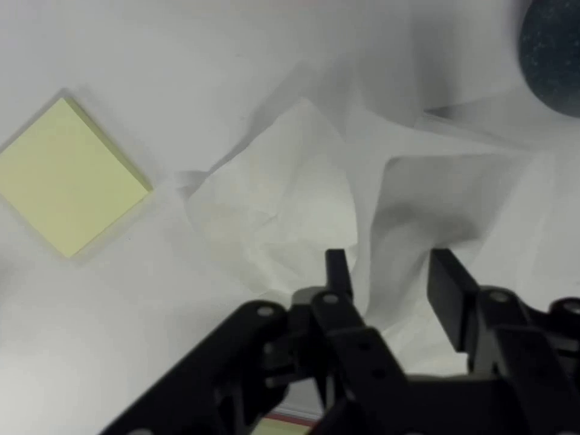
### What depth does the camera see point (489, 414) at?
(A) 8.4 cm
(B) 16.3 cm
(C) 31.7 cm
A

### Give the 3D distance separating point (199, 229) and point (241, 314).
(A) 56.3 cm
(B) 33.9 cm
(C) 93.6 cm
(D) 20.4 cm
D

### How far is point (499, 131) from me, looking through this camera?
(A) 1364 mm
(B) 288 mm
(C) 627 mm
B

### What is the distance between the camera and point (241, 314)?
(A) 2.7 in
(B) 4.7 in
B

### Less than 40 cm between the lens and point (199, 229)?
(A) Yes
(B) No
A

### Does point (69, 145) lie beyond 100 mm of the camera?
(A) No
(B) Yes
B

